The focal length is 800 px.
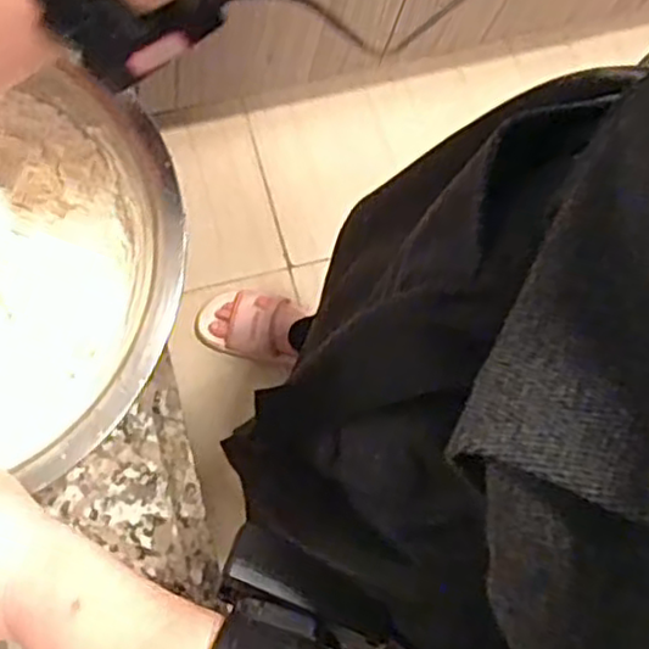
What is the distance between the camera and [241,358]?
4.185 feet

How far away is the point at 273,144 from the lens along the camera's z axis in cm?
141.3

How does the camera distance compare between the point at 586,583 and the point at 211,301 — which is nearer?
the point at 586,583

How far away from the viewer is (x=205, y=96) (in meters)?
1.399

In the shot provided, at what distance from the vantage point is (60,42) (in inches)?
12.10

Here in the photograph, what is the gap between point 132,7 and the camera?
0.298 m

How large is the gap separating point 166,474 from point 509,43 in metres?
1.235

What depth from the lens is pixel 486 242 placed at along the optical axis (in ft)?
1.170

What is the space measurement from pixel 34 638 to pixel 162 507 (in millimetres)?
160

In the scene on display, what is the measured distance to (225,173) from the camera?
4.539 feet

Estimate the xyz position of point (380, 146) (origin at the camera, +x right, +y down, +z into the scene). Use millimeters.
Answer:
(93, -321, 1454)

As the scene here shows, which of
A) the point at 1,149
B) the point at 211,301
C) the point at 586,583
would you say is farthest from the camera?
the point at 211,301

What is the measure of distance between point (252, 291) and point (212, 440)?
0.828 feet

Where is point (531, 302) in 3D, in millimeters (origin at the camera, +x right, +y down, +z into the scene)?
(57, -7, 238)

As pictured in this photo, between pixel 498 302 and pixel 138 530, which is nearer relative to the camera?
pixel 498 302

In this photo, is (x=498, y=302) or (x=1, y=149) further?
(x=1, y=149)

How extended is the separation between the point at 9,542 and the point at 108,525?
0.143m

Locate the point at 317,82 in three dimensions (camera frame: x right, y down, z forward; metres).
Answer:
(-0.020, -0.439, 1.438)

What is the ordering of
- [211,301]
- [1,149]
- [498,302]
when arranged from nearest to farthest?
[498,302], [1,149], [211,301]

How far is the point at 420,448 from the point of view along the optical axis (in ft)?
1.087

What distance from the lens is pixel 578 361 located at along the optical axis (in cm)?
21.8

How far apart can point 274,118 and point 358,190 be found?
20.2 cm
